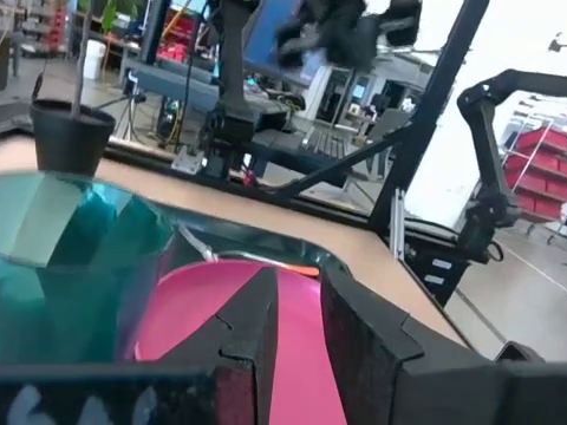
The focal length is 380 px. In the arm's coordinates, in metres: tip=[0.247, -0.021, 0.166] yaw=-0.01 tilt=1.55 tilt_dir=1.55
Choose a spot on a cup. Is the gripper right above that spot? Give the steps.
Cup: pixel (53, 242)
Where the gripper would land: below the picture
Error right in the picture ≈ -0.104 m
Error up in the picture ≈ 0.080 m
Picture right, in the arm's axes = (cos(yaw), sin(yaw)) = (cos(-0.01), sin(-0.01)) = (1.000, -0.010)
Picture up, in the arm's axes = (-sin(yaw), cos(yaw)) = (0.010, 1.000)
Move = error right × picture right + error up × picture up = -0.104 × (1.000, -0.010) + 0.080 × (0.010, 1.000) = (-0.103, 0.081) m
New position = tip + move = (0.247, -0.021) + (-0.103, 0.081) = (0.144, 0.060) m
Length of the move = √((-0.103)² + 0.081²) = 0.131 m
Lined up (within 0.02 m)? 0.131 ≥ 0.02, so no
